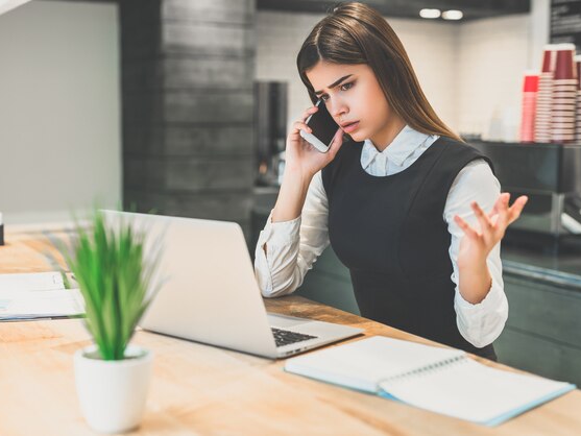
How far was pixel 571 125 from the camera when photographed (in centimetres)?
316

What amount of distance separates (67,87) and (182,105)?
807 millimetres

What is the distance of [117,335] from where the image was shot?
106 centimetres

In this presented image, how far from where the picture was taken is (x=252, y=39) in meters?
5.19

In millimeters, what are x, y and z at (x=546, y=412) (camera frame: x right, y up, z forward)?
(375, -286, 1155)

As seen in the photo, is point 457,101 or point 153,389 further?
point 457,101

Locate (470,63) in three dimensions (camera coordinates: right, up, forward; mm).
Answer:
(1559, 1338, 6793)

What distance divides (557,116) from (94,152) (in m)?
3.20

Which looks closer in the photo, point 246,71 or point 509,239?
point 509,239

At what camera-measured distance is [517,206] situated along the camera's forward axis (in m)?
1.48

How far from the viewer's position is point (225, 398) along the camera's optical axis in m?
1.23

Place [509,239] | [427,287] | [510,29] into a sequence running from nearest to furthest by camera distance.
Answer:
[427,287] → [509,239] → [510,29]

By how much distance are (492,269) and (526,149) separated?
1608 millimetres

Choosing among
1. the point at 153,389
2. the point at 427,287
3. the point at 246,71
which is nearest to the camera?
the point at 153,389

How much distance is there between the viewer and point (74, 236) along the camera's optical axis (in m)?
1.09

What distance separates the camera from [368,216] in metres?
2.01

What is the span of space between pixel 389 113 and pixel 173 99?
3114 mm

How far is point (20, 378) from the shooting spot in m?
1.35

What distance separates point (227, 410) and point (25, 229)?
242cm

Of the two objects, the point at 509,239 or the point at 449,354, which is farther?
the point at 509,239

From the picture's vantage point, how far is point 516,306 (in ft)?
10.0

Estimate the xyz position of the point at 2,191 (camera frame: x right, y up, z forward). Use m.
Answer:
(-1.83, 0.17, 4.98)

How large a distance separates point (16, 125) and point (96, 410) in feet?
14.0
